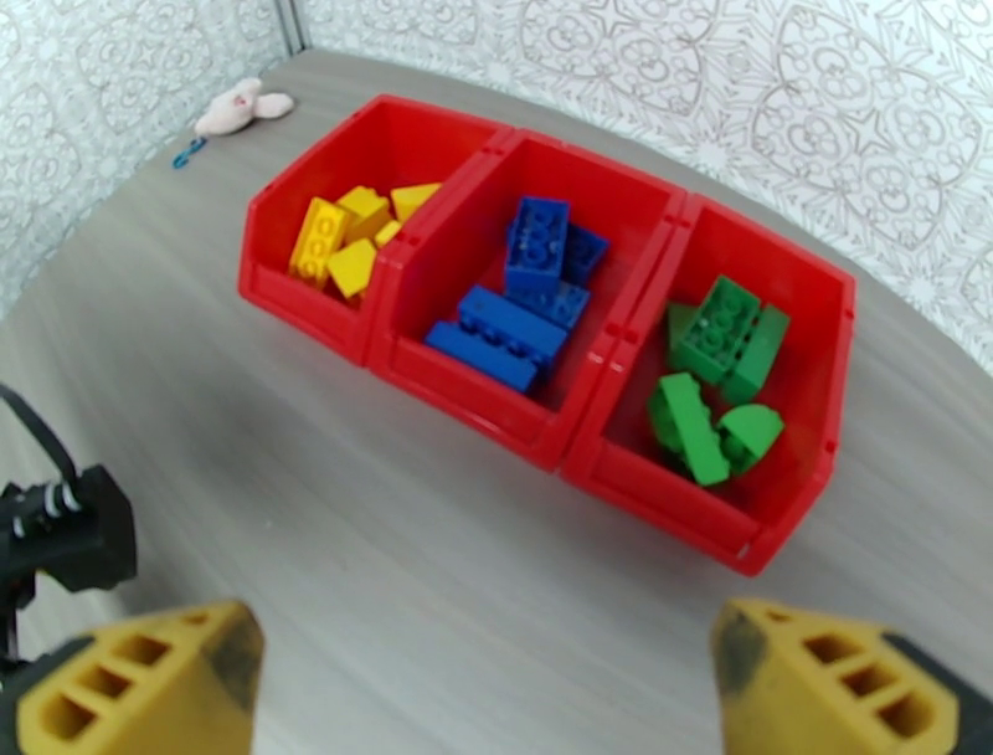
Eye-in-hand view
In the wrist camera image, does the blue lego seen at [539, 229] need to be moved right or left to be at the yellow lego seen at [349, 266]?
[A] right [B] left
B
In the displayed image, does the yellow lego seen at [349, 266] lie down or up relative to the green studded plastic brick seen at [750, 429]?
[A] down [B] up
B
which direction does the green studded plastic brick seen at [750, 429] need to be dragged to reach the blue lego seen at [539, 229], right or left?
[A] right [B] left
B
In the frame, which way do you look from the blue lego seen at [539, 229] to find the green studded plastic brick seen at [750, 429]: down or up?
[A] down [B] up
A
